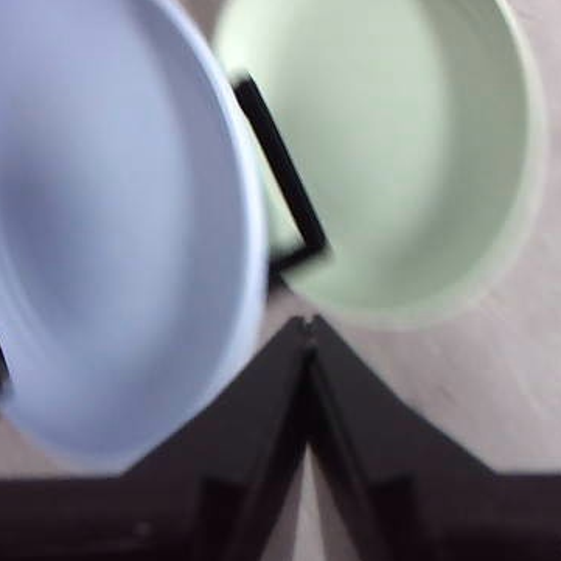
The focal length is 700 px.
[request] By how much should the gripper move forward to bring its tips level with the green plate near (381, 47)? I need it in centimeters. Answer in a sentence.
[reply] Depth-wise, along the approach, the green plate near (381, 47) lies in front of the fingers by 25.7 cm.
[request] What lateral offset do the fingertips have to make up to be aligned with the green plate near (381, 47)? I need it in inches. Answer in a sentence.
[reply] To line the gripper up with the green plate near (381, 47), it needs to move 1.5 in to the right.
